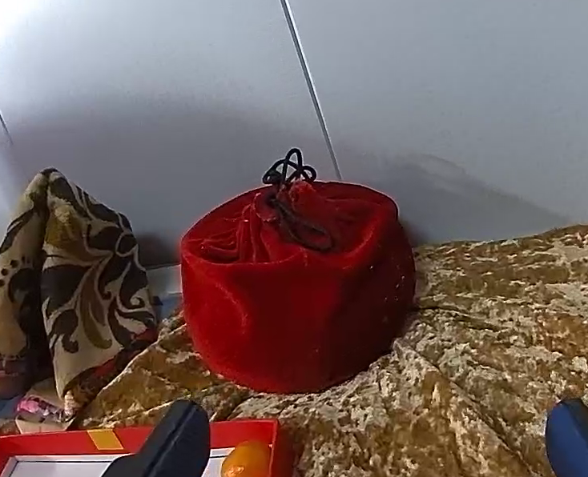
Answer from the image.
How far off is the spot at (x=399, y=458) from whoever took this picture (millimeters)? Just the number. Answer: 245
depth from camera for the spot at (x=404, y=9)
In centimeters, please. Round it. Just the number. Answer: 33
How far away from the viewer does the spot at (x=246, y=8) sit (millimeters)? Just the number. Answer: 364
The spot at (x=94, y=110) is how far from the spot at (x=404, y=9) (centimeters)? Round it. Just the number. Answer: 31
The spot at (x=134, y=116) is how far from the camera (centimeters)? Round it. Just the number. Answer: 45
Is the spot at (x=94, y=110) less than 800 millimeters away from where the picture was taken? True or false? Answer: True.
